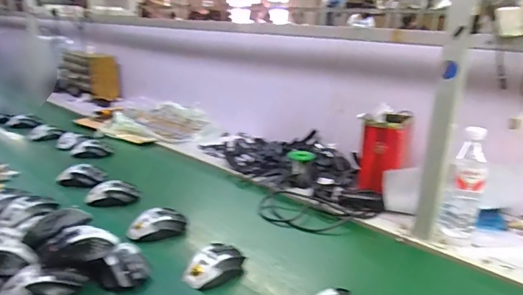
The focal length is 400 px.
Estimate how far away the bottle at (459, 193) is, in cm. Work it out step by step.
Edge pixels: (480, 127), (451, 244)
True span ≈ 24.0 cm
Span in pixels = √((480 - 451)² + (244 - 127)²) = 121 px
Distance = focal length × true span / span in pixels = 400 × 24.0 / 121 = 79.3 cm
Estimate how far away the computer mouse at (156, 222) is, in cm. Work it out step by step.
Edge pixels: (126, 233), (188, 220)
True span ≈ 12.7 cm
Span in pixels = √((188 - 126)² + (233 - 220)²) = 63 px
Distance = focal length × true span / span in pixels = 400 × 12.7 / 63 = 80.6 cm
